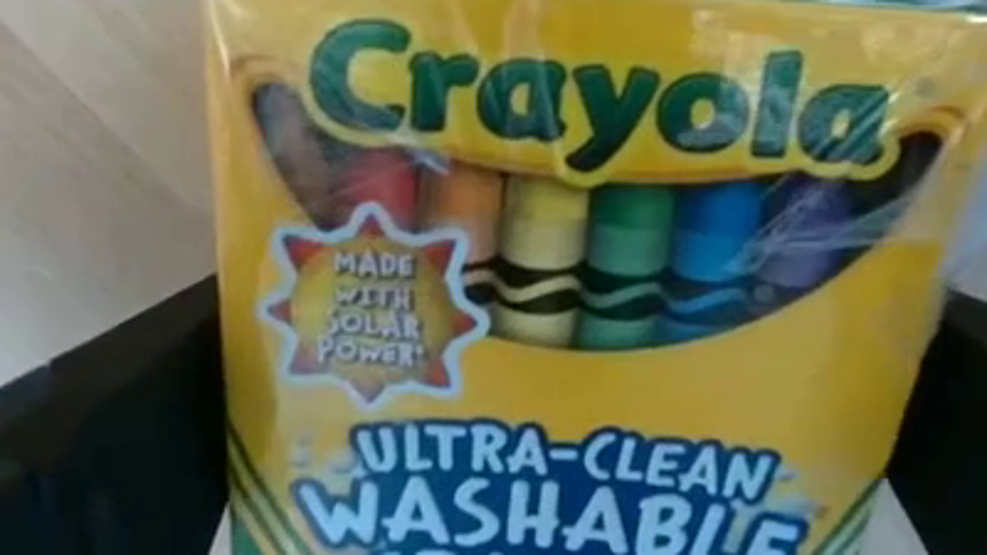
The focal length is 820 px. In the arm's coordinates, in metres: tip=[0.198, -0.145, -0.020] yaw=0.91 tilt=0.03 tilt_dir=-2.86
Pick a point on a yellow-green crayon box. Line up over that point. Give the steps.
Yellow-green crayon box: at (610, 297)
Where the gripper would land: (549, 314)
Error right in the picture ≈ 0.003 m
Error up in the picture ≈ 0.021 m
Picture right, in the arm's axes = (cos(yaw), sin(yaw)) = (cos(0.91), sin(0.91)) = (0.614, 0.790)
Picture up, in the arm's axes = (-sin(yaw), cos(yaw)) = (-0.790, 0.614)
Move = error right · picture right + error up · picture up = 0.003 · (0.614, 0.790) + 0.021 · (-0.790, 0.614) = (-0.015, 0.015) m
Goal = tip + move = (0.198, -0.145) + (-0.015, 0.015) = (0.183, -0.130) m
Length of the move = √((-0.015)² + 0.015²) = 0.021 m
Lined up to begin with (within 0.02 m)? 0.021 ≥ 0.02, so no
